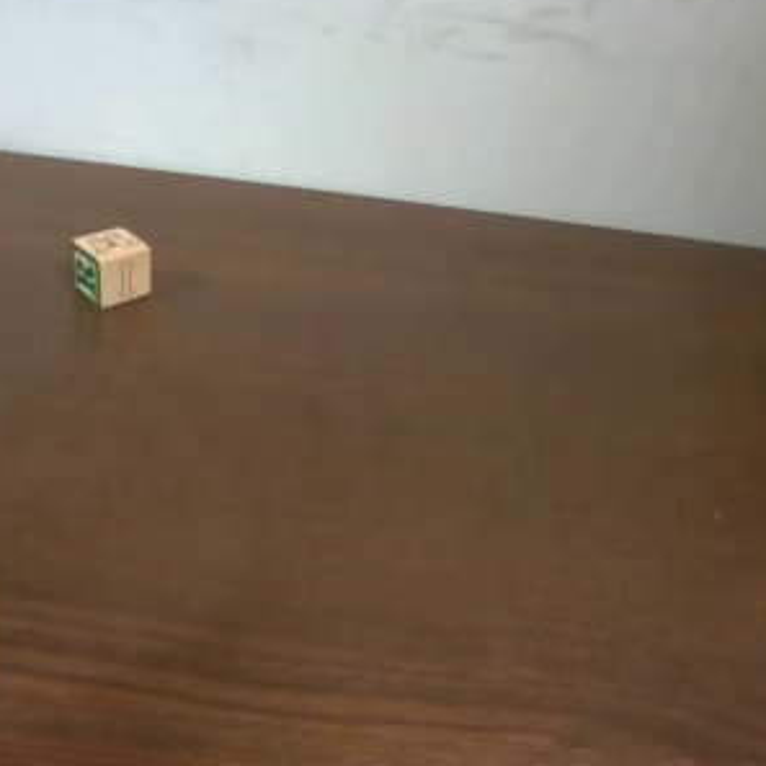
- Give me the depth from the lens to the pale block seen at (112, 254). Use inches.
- 17.3 inches.
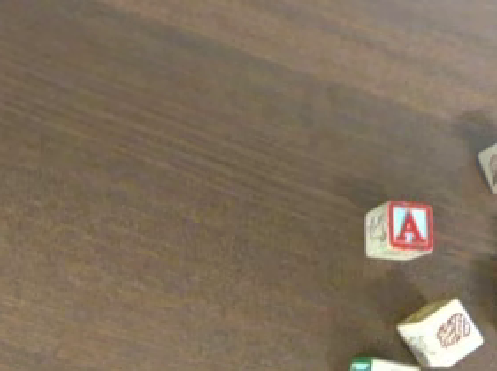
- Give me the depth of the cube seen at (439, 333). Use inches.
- 13.4 inches.
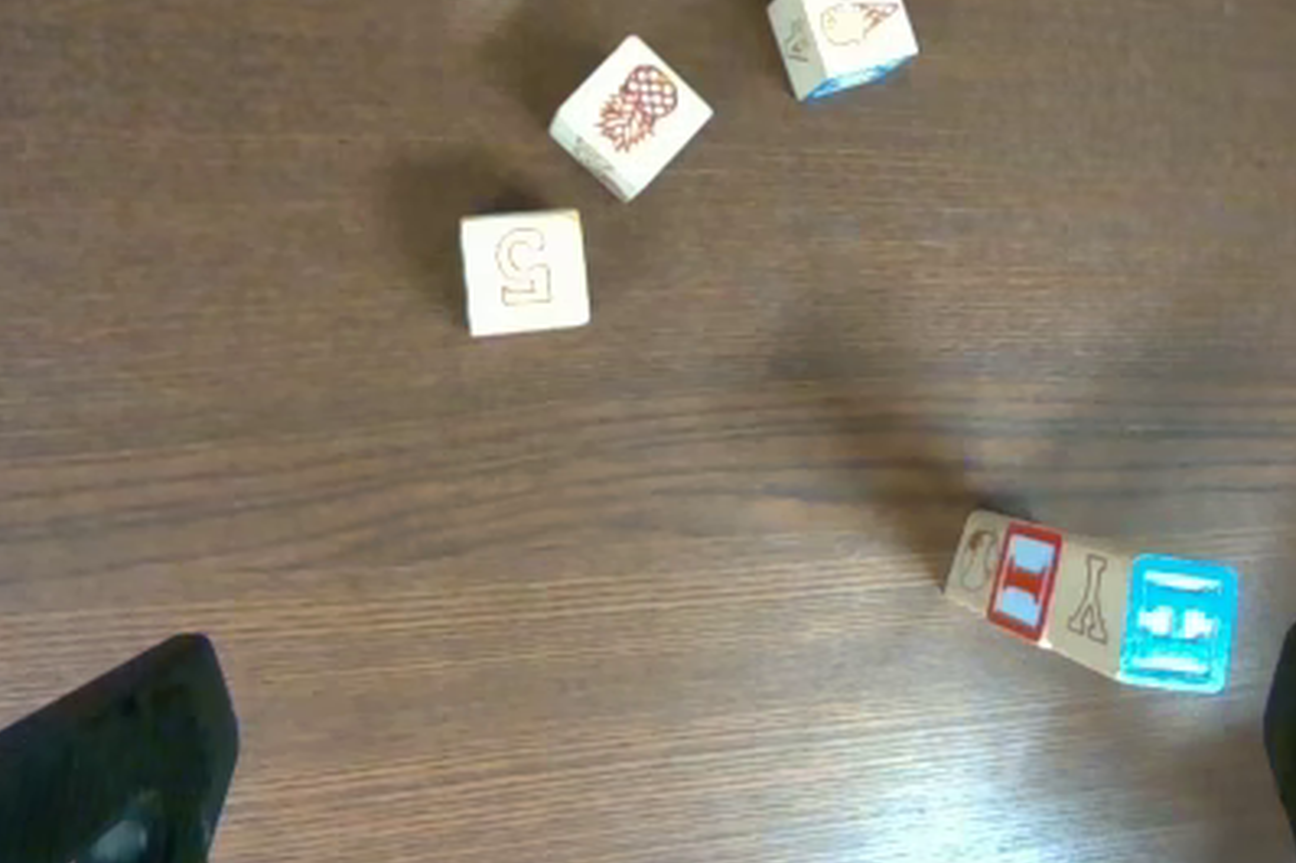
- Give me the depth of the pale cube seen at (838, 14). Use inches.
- 12.0 inches.
